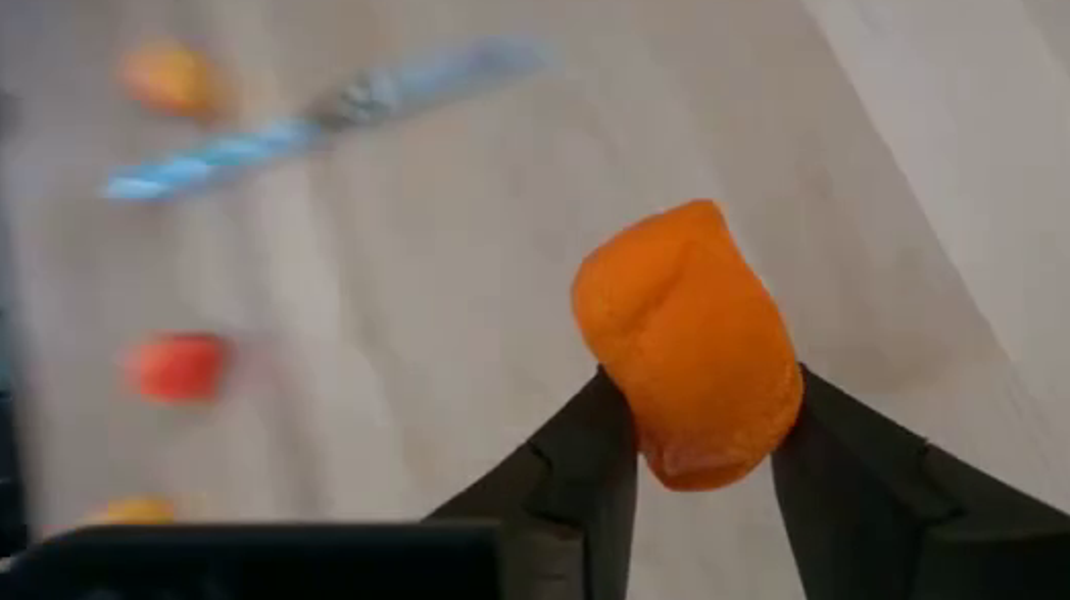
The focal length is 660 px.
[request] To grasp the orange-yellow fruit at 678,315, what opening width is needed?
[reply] around 2.4 cm
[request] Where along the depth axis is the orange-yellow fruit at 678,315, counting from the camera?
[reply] around 8.6 cm
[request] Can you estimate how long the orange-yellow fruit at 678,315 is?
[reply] around 3.7 cm
